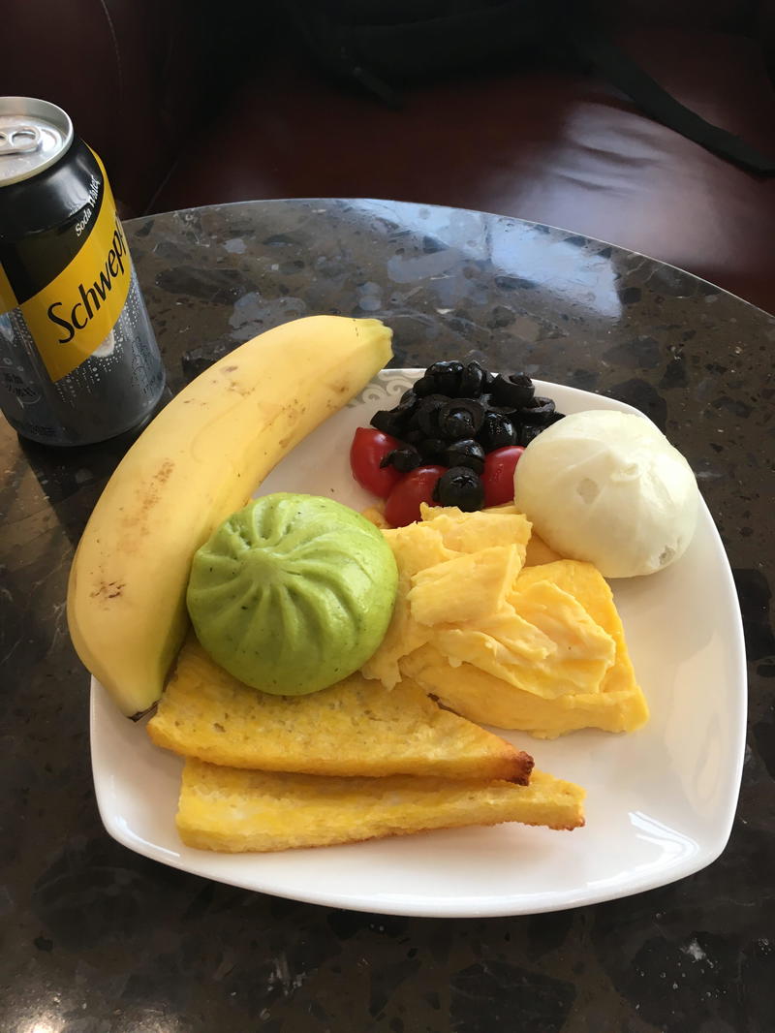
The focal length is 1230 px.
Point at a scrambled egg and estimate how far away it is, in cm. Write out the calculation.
Pixel: (506, 627)
Opposite edges: (384, 532), (644, 720)
Apparent size = sqrt((644 - 384)^2 + (720 - 532)^2) = 321 px
True size ≈ 10.7 cm
Distance = focal length * true size / apparent size = 1230 * 10.7 / 321 = 41.0 cm
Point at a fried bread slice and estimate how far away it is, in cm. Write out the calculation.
Pixel: (354, 806)
Opposite edges: (176, 815), (579, 802)
Apparent size = sqrt((579 - 176)^2 + (815 - 802)^2) = 403 px
True size ≈ 12.4 cm
Distance = focal length * true size / apparent size = 1230 * 12.4 / 403 = 37.8 cm
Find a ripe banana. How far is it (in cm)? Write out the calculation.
Pixel: (201, 489)
Opposite edges: (82, 660), (327, 316)
Apparent size = sqrt((327 - 82)^2 + (660 - 316)^2) = 422 px
True size ≈ 14.8 cm
Distance = focal length * true size / apparent size = 1230 * 14.8 / 422 = 43.1 cm
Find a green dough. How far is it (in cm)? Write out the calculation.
Pixel: (292, 593)
Opposite edges: (197, 632), (390, 551)
Apparent size = sqrt((390 - 197)^2 + (632 - 551)^2) = 209 px
True size ≈ 6.8 cm
Distance = focal length * true size / apparent size = 1230 * 6.8 / 209 = 40.0 cm
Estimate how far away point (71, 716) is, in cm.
43.9
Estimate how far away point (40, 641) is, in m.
0.459
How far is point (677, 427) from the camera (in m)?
0.535
